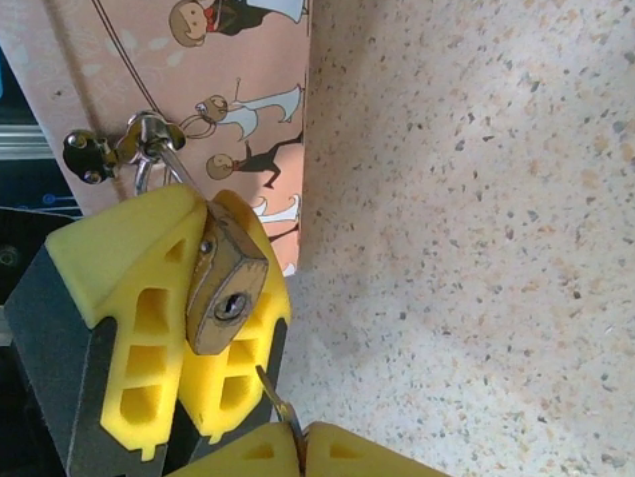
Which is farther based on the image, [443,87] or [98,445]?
[443,87]

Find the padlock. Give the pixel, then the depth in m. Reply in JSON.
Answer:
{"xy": [225, 290], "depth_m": 0.120}

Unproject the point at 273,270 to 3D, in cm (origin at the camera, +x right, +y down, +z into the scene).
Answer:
(-1.2, 0.9, 14.1)

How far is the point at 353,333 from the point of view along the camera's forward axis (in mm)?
241

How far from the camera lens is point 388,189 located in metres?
0.211

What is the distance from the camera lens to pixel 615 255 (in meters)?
0.133

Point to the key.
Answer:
(286,413)

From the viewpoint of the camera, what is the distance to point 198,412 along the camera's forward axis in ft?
0.447

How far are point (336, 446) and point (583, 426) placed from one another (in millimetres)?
96

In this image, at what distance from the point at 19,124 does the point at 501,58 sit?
860 mm

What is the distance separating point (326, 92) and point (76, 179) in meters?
0.125

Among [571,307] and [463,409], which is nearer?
[571,307]

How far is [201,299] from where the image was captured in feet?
0.400

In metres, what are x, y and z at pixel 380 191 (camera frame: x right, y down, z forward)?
(0.025, -0.019, 0.215)

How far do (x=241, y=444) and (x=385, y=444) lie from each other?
161mm

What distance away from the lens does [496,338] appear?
0.169 meters

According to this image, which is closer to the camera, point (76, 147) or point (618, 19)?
point (618, 19)

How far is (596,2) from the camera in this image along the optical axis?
0.437 ft

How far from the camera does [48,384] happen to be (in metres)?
0.118
